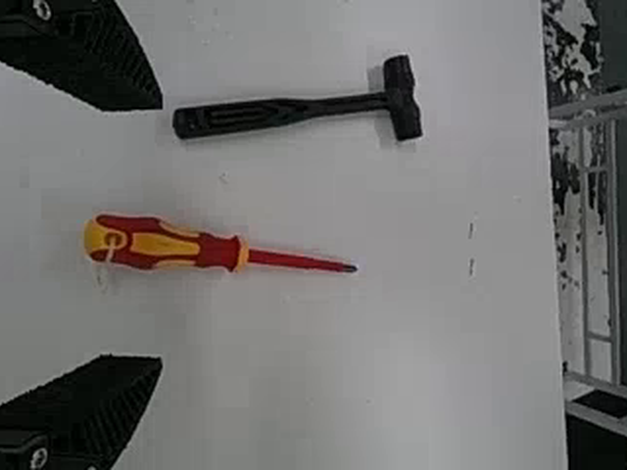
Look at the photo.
How far away from the viewer does the spot at (x=253, y=359) sit? Reply in plain English. Answer: Roughly 31.9 centimeters.
depth of the spot at (x=479, y=288)
Reply in plain English. Answer: Looks like 42.9 centimeters.
The spot at (x=584, y=259) vs the spot at (x=381, y=169): is the first one farther from the camera? Answer: Yes.
how much further is the spot at (x=571, y=132) than the spot at (x=275, y=71) from the cam
Reply in plain English. Answer: The gap is 139.6 centimeters.
For this image, determine the depth of the spot at (x=592, y=49). Reply in plain English. Answer: Around 177.5 centimeters.
Tell me the distance between the spot at (x=571, y=132) and the spot at (x=275, y=71). Reply in plain English. Answer: 179.6 centimeters
How much is the distance from the spot at (x=479, y=288) to the spot at (x=592, y=49)? Reply in plain English. Answer: That's roughly 189.0 centimeters.
